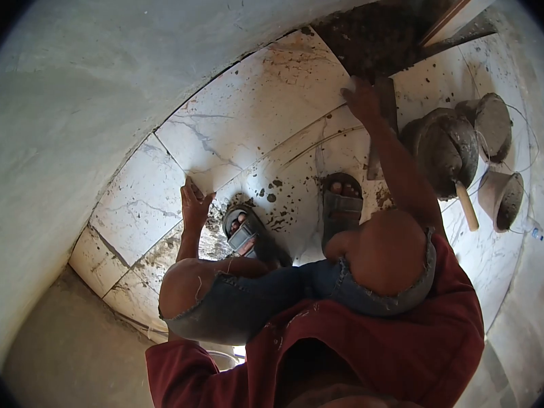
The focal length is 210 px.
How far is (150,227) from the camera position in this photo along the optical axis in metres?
0.62

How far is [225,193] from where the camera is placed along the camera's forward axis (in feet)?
1.87

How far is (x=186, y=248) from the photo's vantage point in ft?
1.53

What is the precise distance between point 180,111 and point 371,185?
562 mm

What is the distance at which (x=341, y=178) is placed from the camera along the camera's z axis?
1.698 feet

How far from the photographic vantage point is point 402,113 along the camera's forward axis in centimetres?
46.3

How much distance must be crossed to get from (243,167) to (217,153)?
7.7cm

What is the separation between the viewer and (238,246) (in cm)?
57.8

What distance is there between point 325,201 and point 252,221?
20.3 cm

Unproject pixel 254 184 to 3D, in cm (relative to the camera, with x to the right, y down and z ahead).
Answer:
(-4.7, -5.4, 55.8)

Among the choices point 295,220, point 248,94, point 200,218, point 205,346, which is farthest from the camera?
point 205,346

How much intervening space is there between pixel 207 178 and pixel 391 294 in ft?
1.67

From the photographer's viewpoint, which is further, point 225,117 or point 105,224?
point 105,224

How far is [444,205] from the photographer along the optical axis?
0.58m

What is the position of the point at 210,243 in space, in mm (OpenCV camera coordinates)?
(-196, 123, 638)

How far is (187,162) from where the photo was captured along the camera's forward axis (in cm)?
53.0

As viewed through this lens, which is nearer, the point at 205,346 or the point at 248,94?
the point at 248,94

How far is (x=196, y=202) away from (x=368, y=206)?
48.6 centimetres

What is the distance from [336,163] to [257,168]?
0.687 ft

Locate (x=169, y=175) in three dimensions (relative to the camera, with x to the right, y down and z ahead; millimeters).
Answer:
(-297, -85, 550)

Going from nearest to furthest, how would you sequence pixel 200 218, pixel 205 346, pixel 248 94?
pixel 248 94 < pixel 200 218 < pixel 205 346

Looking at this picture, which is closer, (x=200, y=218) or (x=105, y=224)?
(x=200, y=218)

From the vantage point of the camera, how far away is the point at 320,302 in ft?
0.97
